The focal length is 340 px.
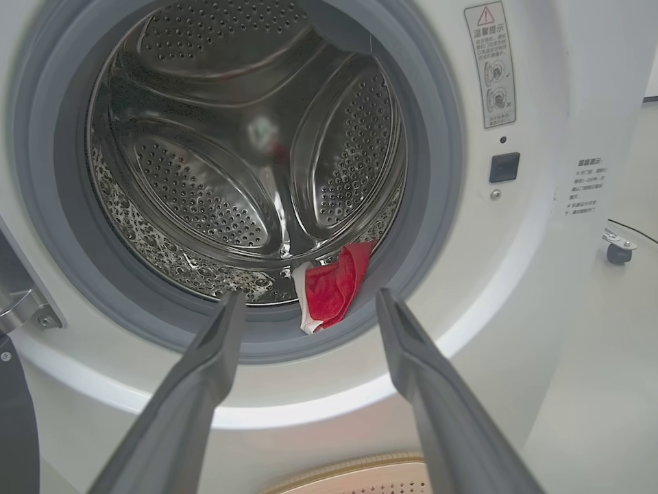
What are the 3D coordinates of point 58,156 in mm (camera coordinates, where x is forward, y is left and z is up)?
(221, 192, 65)

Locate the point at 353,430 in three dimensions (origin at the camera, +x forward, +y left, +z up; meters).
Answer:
(0.356, -0.027, -0.203)

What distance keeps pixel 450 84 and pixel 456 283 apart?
0.15 m

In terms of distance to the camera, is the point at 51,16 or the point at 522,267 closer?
the point at 51,16

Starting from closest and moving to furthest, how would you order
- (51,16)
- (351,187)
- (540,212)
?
(51,16)
(540,212)
(351,187)

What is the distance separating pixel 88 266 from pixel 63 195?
56 millimetres

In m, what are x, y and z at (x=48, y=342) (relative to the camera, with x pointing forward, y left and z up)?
(0.266, 0.248, -0.084)

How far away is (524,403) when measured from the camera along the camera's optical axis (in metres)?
0.37

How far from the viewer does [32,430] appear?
220 millimetres

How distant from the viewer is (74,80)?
0.669ft

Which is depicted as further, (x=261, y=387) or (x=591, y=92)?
(x=261, y=387)

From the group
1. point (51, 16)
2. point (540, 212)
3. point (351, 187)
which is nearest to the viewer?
point (51, 16)

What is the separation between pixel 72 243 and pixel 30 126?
85mm

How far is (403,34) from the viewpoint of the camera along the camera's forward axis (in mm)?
208

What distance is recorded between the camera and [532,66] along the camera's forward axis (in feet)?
0.68

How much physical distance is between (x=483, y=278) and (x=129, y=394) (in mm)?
333

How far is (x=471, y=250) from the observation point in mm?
270

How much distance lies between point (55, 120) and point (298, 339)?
0.25m

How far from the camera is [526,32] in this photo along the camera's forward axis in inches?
7.77

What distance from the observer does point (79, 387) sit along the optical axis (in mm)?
269

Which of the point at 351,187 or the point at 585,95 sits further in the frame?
the point at 351,187

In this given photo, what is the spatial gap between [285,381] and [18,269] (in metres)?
0.24

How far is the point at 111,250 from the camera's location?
274 mm
